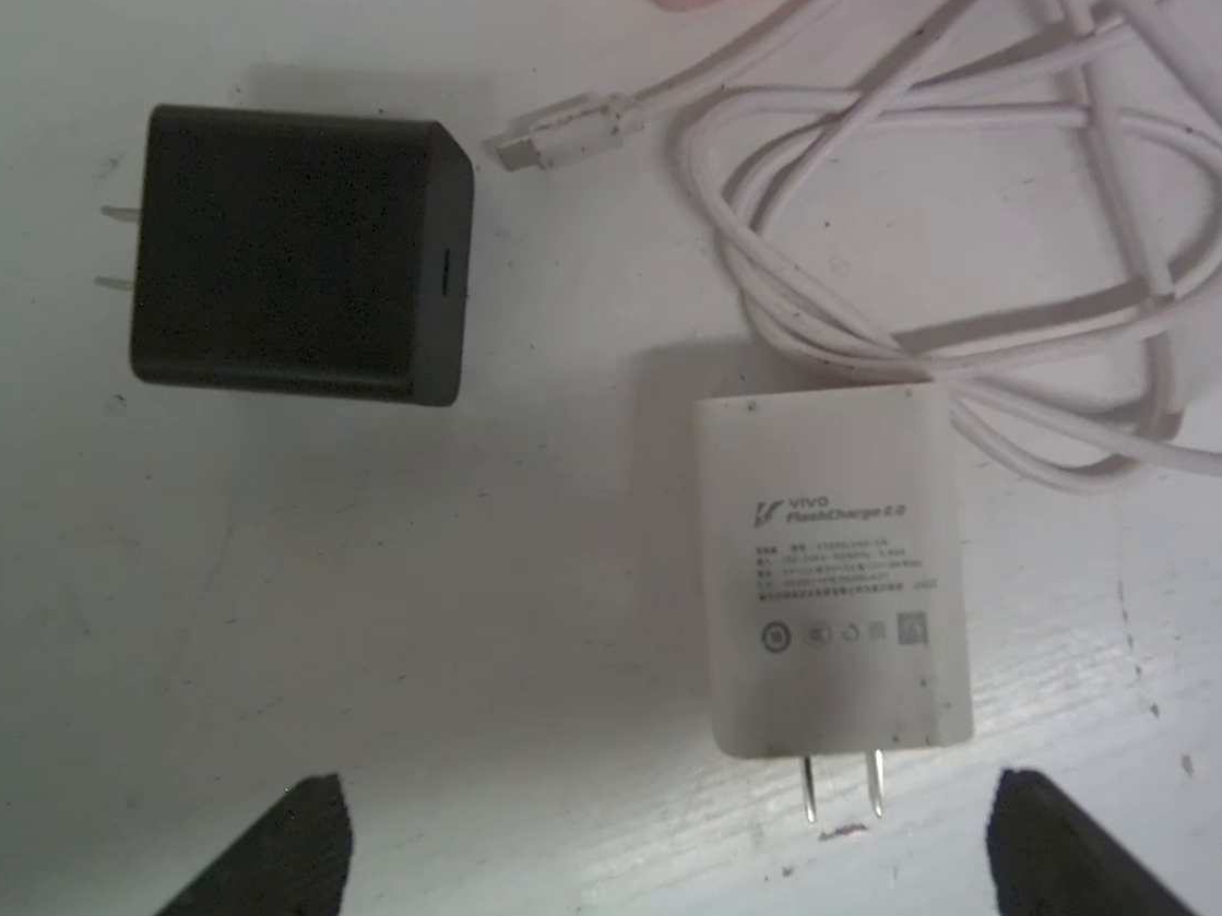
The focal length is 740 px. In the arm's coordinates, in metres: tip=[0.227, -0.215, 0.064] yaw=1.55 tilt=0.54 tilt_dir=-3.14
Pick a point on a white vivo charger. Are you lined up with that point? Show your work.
White vivo charger: at (837, 569)
Where the gripper would land: (679, 680)
Gap right in the image ≈ 0.027 m
Gap up in the image ≈ 0.025 m
Image right, in the arm's axes = (cos(yaw), sin(yaw)) = (cos(1.55), sin(1.55)) = (0.021, 1.000)
Image up, in the arm's axes = (-sin(yaw), cos(yaw)) = (-1.000, 0.021)
Move = gap right * image right + gap up * image up = 0.027 * (0.021, 1.000) + 0.025 * (-1.000, 0.021) = (-0.024, 0.028) m
Target = tip + move = (0.227, -0.215) + (-0.024, 0.028) = (0.203, -0.187) m
Length of the move = sqrt((-0.024)^2 + 0.028^2) = 0.037 m
Lined up (within 0.02 m)? 0.037 >= 0.02, so no
